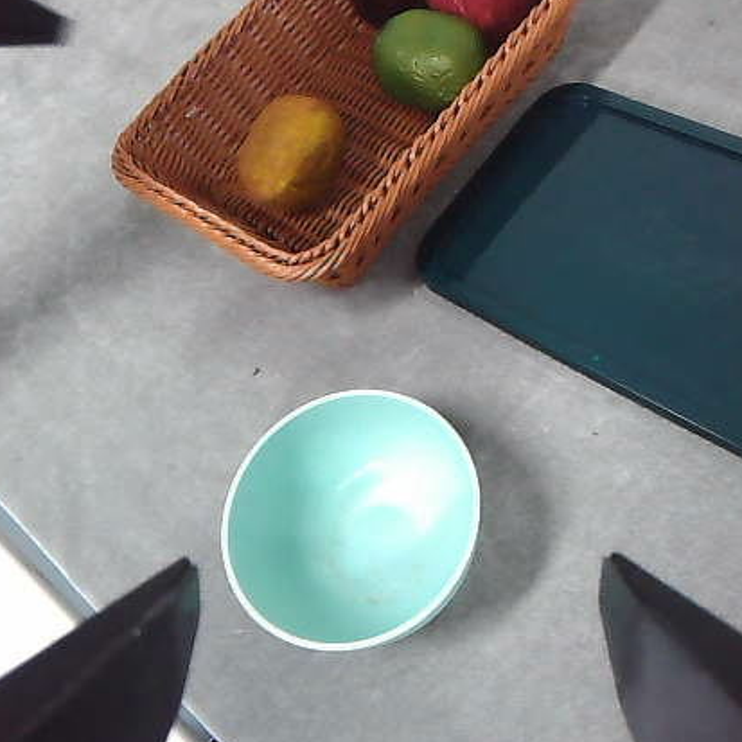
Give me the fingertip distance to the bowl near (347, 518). approx 11.4 inches
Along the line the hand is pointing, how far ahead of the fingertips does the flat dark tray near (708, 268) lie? Roughly 12.2 inches ahead of the tips.
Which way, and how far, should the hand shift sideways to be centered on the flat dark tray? 6.4 inches to the right, more or less.
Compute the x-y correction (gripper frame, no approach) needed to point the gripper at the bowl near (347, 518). The gripper should go 1.0 inches to the left and 5.4 inches down.
